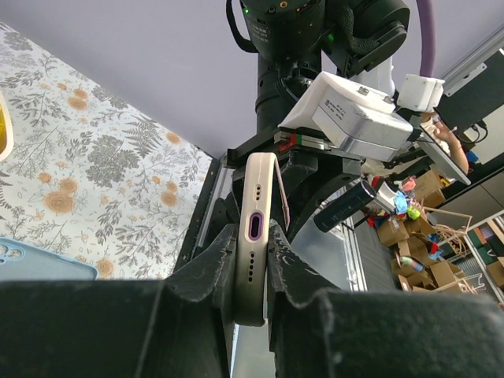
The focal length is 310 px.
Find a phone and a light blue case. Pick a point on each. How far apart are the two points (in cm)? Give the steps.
Phone: at (261, 167), depth ≈ 13.2 cm
Light blue case: at (25, 261), depth ≈ 44.6 cm
Gap across the image ≈ 35.7 cm
Depth gap = 44.6 − 13.2 = 31.4 cm
Distance = √(gap across the image² + depth gap²) = √(35.7² + 31.4²) = 47.5 cm
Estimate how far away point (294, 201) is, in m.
0.254
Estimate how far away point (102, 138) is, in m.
0.683
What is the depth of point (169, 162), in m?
0.771
